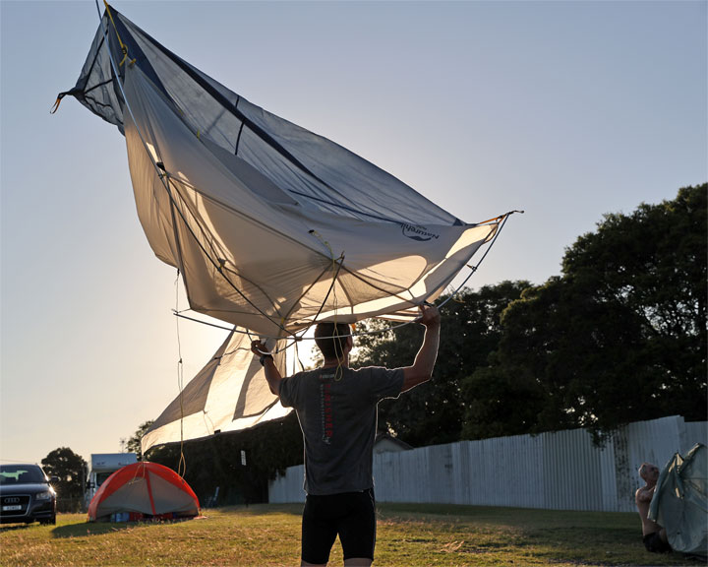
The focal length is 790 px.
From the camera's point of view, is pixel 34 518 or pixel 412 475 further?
pixel 412 475

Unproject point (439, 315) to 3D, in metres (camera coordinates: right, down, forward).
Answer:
(0.49, 0.18, 4.54)

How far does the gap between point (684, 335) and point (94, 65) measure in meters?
16.5

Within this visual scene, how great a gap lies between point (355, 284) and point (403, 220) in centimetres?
79

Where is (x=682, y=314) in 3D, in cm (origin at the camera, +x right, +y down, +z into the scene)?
(834, 79, 2011)

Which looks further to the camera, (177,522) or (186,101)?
(177,522)

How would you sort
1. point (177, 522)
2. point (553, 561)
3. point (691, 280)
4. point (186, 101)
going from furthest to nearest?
1. point (691, 280)
2. point (177, 522)
3. point (553, 561)
4. point (186, 101)

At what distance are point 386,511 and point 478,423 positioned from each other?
37.8 feet

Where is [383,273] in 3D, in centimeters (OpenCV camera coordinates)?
(19, -6, 498)

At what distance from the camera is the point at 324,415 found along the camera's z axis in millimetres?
4105

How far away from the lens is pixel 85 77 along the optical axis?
667cm

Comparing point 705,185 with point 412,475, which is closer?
point 705,185

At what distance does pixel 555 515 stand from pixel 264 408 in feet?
41.1

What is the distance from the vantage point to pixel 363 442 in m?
4.07

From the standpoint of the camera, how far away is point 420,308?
4.75 meters

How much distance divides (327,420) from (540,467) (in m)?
20.4

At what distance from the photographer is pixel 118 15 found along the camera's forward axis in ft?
19.2

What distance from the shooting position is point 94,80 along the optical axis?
6.57 m

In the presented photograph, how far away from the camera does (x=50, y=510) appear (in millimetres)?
17594

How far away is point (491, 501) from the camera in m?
26.1

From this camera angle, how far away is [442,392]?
1645 inches

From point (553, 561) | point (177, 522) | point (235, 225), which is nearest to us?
point (235, 225)

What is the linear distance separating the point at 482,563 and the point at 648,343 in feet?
40.9
